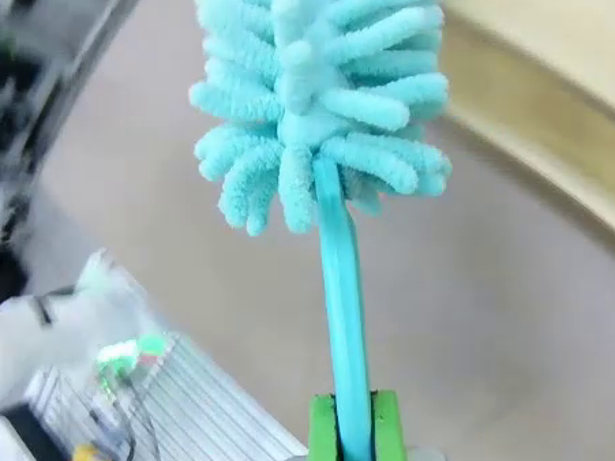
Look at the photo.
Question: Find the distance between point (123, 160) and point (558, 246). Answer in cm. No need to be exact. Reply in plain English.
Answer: The distance from point (123, 160) to point (558, 246) is 57 cm.

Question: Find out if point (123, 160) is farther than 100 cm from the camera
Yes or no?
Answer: no

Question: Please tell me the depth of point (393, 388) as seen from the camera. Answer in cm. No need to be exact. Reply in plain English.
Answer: The camera is separated from point (393, 388) by 50 cm.

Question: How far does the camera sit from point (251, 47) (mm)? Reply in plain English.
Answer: From the viewpoint of this photo, point (251, 47) is 150 mm away.

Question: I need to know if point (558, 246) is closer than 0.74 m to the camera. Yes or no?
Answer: yes

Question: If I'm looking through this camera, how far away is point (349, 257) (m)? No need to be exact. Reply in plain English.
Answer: The estimated depth of point (349, 257) from the camera is 0.14 m.

